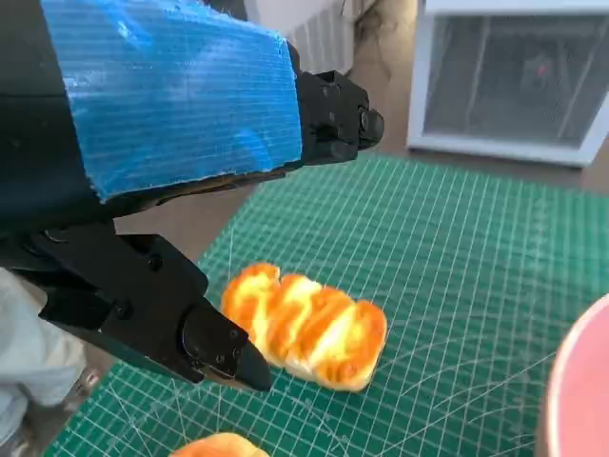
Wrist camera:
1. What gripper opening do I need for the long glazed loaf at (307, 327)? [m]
0.057
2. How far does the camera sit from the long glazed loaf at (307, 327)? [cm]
22.4
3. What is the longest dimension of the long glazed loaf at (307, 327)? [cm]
10.8
